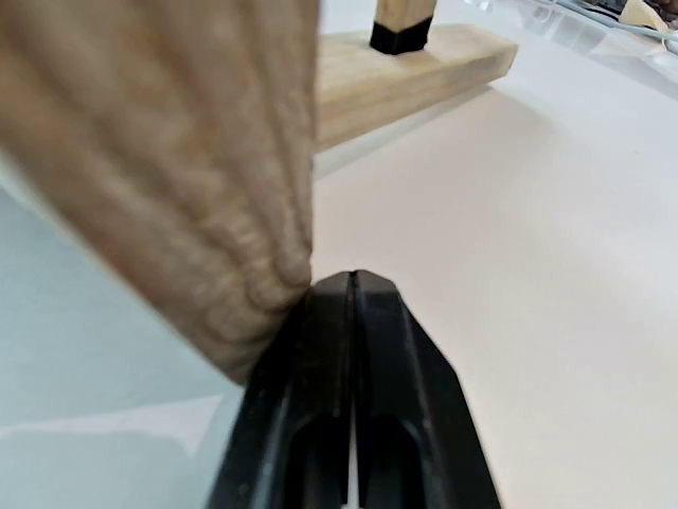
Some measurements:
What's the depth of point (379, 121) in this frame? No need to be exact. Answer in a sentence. It's about 0.16 meters away.
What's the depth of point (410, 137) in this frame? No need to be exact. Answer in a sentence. It's about 0.17 meters away.
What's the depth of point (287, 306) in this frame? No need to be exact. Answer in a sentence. It's about 0.08 meters away.
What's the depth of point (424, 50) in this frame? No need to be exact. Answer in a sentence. It's about 0.17 meters away.
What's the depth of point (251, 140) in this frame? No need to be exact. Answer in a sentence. It's about 0.06 meters away.
